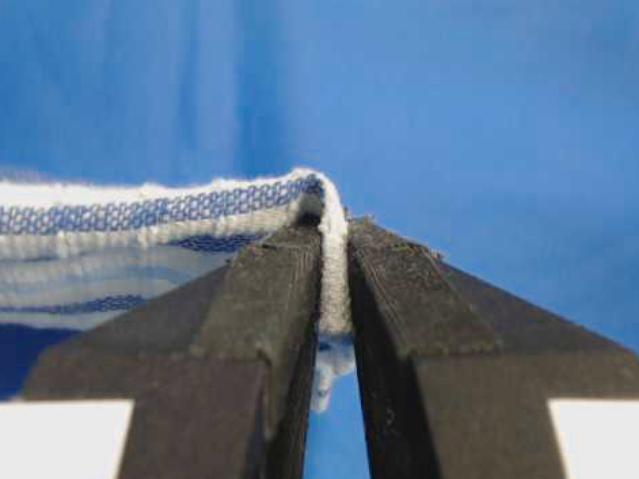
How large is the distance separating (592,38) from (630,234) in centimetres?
9.4

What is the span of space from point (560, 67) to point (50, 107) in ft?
0.653

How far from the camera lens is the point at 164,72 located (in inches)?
11.78

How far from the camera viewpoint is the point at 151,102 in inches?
11.50

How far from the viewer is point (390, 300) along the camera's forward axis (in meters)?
0.102

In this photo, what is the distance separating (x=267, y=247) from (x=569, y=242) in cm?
20.5

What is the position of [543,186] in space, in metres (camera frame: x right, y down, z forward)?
(0.081, -0.019, 0.315)

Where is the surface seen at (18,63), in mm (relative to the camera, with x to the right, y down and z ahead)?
(-102, -59, 287)

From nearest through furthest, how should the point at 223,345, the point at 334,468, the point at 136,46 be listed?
the point at 223,345
the point at 334,468
the point at 136,46

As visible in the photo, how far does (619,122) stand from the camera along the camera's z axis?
340 millimetres

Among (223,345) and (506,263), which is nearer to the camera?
(223,345)

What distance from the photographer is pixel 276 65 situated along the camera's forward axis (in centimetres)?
31.3

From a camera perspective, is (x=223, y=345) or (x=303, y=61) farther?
(x=303, y=61)

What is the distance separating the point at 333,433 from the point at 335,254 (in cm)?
11.5

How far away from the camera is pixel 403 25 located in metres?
0.338

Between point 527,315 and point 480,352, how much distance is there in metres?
0.013

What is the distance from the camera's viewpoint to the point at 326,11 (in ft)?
1.089

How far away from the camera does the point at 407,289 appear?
106 millimetres

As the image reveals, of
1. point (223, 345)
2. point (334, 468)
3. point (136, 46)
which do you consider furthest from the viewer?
point (136, 46)

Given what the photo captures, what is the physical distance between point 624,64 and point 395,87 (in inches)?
4.14

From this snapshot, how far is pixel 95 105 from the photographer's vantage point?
0.939 ft

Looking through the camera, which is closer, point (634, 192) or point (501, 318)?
point (501, 318)

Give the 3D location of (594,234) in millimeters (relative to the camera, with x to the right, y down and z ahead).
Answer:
(99, -2, 310)
